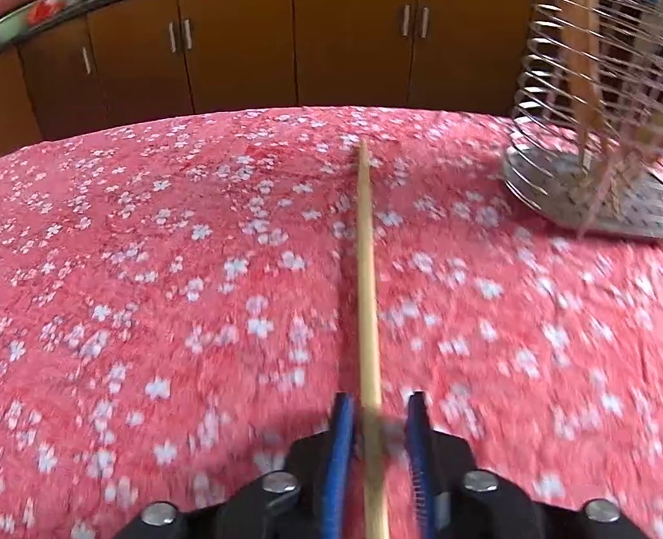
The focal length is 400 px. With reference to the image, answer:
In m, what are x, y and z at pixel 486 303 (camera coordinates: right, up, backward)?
(0.064, -0.013, -0.157)

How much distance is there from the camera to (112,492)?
10.6 cm

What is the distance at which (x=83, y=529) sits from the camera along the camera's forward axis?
9.4cm

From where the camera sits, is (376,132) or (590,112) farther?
(376,132)

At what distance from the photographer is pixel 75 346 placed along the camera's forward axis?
148mm

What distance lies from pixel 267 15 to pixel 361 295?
1.232 meters

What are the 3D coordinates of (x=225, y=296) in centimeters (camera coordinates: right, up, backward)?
(-4.5, -1.1, -16.5)

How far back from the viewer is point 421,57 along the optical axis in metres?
1.144

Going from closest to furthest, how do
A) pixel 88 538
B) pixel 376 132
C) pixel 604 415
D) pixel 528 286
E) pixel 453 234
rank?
1. pixel 88 538
2. pixel 604 415
3. pixel 528 286
4. pixel 453 234
5. pixel 376 132

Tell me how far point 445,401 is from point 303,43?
4.177 ft

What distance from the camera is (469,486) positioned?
2.78 inches

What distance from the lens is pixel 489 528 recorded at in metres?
0.059

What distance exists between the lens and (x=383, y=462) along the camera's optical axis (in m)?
0.112

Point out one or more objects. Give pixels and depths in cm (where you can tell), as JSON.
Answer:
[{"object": "wire utensil holder", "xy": [628, 143]}, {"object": "table", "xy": [122, 307], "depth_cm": 16.3}, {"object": "wooden chopstick", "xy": [369, 287], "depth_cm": 16.2}]

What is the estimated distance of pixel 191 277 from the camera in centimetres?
17.4

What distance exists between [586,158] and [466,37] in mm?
1147

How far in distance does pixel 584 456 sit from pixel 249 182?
8.35 inches

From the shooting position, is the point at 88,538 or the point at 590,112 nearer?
the point at 88,538
